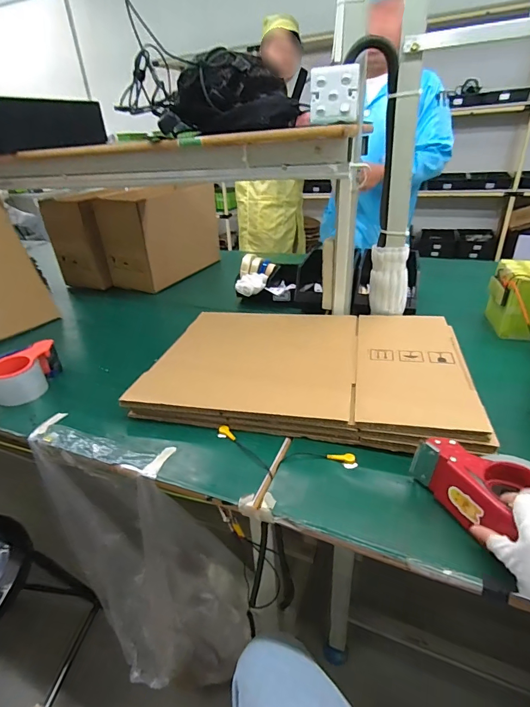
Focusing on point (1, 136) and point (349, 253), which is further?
point (1, 136)

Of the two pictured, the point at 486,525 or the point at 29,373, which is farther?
the point at 29,373

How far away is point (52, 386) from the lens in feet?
2.757

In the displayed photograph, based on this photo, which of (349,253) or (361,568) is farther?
(361,568)

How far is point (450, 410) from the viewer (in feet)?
1.907

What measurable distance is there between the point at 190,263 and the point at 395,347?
932 millimetres

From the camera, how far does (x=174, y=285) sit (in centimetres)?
139.5

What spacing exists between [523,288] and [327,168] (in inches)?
20.26

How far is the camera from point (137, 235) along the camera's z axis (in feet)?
4.026

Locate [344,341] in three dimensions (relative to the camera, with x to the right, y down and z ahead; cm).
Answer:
(17.1, -2.5, 81.3)

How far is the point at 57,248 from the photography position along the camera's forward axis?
1.356m

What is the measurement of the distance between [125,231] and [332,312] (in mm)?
755

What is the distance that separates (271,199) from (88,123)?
92.1 cm

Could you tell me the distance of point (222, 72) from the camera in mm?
709

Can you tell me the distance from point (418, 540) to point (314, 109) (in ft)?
2.432

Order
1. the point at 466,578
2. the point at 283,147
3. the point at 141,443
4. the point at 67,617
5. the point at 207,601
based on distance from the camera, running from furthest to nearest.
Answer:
1. the point at 67,617
2. the point at 207,601
3. the point at 283,147
4. the point at 141,443
5. the point at 466,578

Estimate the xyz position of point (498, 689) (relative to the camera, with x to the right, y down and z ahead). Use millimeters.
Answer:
(486, 699, 785)

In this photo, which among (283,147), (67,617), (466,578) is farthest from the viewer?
(67,617)

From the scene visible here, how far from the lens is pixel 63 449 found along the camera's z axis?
2.099 feet

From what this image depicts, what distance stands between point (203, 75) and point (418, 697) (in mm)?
1423

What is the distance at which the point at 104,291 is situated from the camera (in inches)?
54.36

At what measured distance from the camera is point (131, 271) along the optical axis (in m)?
1.333

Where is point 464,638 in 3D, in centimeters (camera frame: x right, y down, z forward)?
(45.2, 64.3, 85.1)
